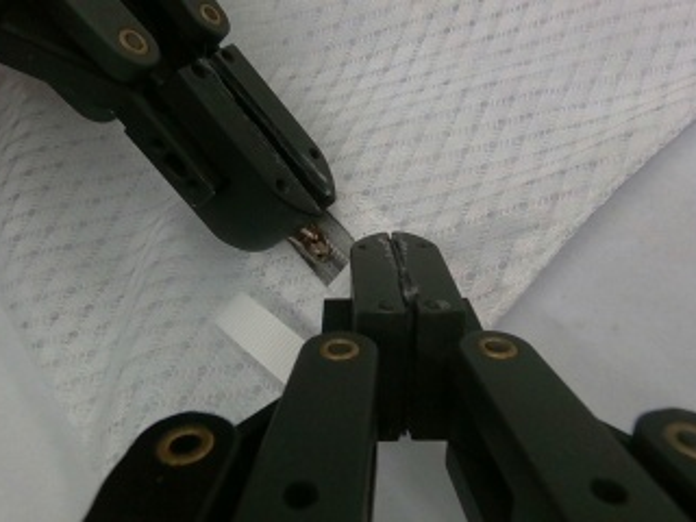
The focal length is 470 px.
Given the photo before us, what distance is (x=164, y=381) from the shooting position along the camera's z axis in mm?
114

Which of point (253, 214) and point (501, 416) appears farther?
point (253, 214)

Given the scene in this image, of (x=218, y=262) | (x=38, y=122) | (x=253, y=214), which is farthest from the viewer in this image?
(x=38, y=122)

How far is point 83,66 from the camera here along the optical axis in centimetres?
8.6

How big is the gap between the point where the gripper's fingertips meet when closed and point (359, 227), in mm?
20

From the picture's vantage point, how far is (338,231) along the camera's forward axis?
0.121m

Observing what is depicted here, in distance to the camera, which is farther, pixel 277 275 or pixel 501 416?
pixel 277 275

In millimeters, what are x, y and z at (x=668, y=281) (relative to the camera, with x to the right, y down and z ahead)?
(74, 5, 106)

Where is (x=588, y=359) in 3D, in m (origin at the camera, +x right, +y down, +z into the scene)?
(0.052, 0.022, 0.101)

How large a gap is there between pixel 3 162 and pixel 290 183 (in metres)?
0.102

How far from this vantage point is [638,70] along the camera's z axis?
0.432 feet

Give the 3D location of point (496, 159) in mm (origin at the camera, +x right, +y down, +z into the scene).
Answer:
(40, -27, 126)

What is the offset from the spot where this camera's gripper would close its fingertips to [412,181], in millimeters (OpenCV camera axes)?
(5, -28, 16)

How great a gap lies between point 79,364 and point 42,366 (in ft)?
0.035

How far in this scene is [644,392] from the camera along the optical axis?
0.316ft

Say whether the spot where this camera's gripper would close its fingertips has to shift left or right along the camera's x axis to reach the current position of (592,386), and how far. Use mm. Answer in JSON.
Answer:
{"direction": "right", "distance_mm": 40}

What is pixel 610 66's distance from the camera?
0.133 m

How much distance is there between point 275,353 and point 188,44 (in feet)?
0.236

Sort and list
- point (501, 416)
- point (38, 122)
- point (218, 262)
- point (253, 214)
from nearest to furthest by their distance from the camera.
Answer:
point (501, 416)
point (253, 214)
point (218, 262)
point (38, 122)

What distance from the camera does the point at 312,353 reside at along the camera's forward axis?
6.8cm

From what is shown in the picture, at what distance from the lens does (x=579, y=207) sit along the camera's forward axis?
11.5 centimetres

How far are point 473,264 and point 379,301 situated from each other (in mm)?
33

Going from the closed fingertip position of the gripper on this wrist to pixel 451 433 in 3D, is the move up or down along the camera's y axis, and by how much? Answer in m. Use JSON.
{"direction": "down", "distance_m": 0.022}

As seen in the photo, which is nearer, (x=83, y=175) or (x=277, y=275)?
(x=277, y=275)

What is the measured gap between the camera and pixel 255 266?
0.403ft

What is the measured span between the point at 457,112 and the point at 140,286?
0.329 feet

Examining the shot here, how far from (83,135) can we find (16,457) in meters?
0.090
